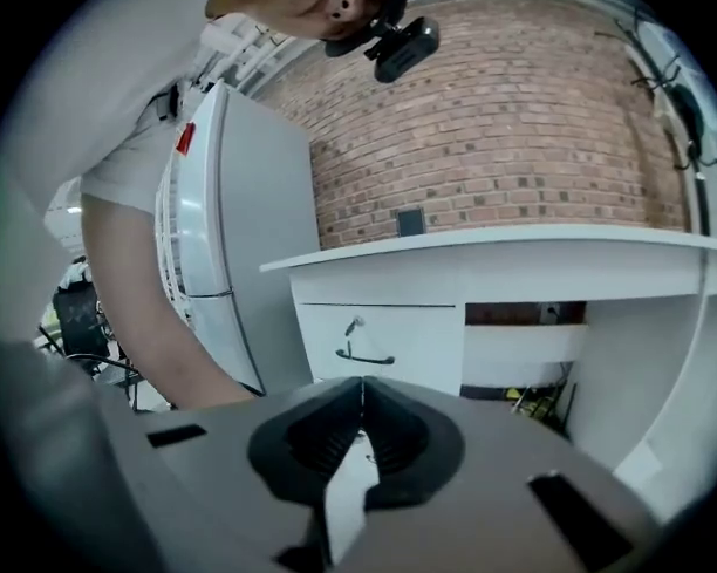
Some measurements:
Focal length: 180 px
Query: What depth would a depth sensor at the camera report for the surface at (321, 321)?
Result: 13.4in
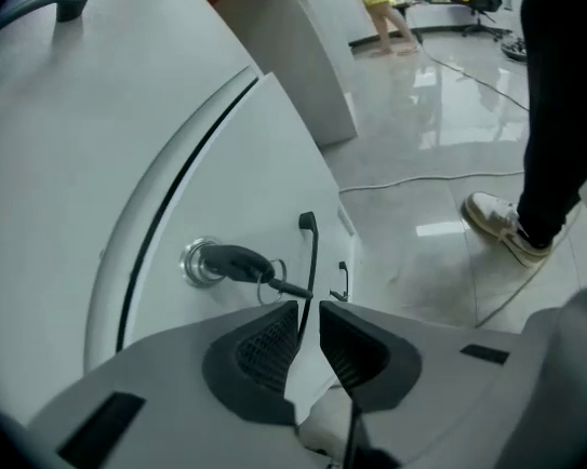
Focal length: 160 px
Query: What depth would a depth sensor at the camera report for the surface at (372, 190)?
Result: 19.6in
